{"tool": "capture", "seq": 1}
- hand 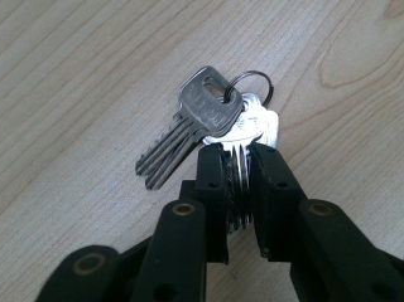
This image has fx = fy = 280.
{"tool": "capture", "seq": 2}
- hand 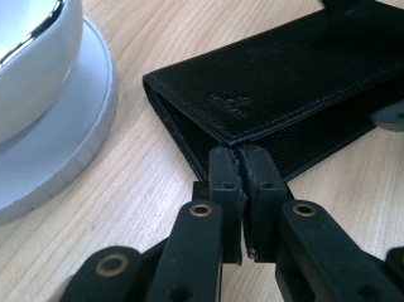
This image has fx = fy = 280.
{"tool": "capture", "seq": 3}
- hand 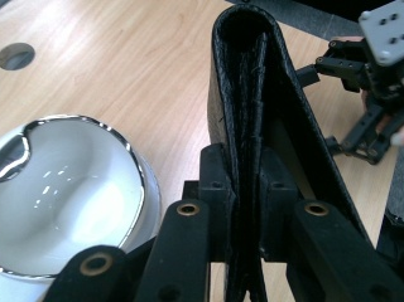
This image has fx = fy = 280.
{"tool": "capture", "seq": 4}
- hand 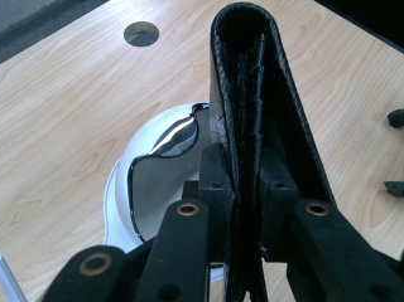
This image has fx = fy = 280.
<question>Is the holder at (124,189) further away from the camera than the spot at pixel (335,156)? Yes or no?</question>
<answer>No</answer>
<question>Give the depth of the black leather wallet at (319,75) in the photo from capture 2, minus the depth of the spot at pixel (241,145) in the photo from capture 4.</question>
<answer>1.5 inches</answer>
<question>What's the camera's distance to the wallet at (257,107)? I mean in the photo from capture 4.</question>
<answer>3.5 inches</answer>
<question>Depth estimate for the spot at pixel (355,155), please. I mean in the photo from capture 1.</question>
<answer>4.4 inches</answer>
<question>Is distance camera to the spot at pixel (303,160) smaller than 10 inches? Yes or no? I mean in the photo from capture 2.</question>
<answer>Yes</answer>
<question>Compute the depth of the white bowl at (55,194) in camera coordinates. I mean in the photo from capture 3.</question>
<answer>11.0 inches</answer>
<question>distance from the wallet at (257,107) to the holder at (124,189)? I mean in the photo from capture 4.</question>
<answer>4.9 inches</answer>
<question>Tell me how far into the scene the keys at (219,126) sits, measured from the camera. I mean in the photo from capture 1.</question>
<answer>3.7 inches</answer>
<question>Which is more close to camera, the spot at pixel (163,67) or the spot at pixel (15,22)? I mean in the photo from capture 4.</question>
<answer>The spot at pixel (163,67)</answer>
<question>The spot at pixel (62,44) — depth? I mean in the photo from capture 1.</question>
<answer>4.8 inches</answer>
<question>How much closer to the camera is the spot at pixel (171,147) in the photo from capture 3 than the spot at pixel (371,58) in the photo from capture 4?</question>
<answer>2.4 inches</answer>
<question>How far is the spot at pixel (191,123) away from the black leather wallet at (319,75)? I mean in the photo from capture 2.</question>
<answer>2.8 inches</answer>
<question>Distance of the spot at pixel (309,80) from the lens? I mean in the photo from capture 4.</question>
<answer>14.5 inches</answer>
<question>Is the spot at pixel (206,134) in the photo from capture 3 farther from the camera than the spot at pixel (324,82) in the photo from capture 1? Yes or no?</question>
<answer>Yes</answer>
